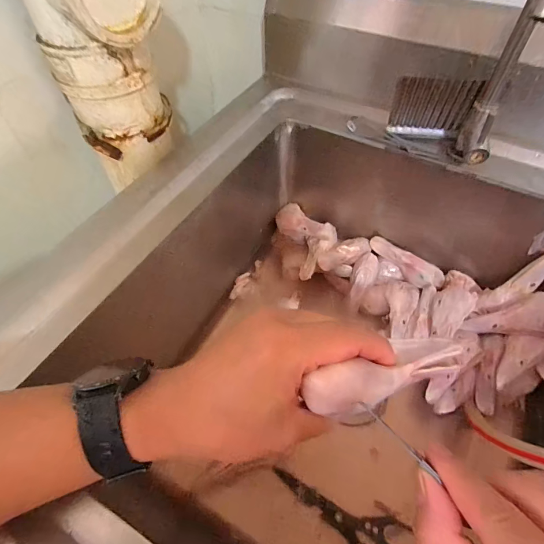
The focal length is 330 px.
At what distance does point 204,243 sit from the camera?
0.448m

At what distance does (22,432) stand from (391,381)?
0.215 meters

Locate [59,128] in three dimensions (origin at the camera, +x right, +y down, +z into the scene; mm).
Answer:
(-304, -205, 475)

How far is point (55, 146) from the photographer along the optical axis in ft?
1.583

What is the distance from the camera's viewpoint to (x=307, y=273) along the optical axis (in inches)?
21.57

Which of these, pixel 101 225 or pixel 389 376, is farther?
pixel 101 225

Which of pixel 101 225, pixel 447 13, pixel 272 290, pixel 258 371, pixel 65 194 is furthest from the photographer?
pixel 272 290

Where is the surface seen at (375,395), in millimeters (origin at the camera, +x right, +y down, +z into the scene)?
(60, 71, 192)

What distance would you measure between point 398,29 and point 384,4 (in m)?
0.037

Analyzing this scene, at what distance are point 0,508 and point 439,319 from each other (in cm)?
51.6

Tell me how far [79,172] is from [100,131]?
13.1cm

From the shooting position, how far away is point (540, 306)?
465mm

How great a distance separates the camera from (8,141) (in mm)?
440

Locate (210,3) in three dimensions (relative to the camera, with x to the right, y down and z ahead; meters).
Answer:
(-0.111, -0.482, 0.599)

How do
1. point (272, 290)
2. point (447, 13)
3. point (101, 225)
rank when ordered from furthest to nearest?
1. point (272, 290)
2. point (447, 13)
3. point (101, 225)

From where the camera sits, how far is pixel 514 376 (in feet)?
1.476

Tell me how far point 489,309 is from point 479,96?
0.989 ft

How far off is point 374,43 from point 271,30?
6.33 inches

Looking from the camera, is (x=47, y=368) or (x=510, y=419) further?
(x=510, y=419)

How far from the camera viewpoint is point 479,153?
0.402m

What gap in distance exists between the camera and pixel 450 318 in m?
0.495

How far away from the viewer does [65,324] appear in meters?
0.303
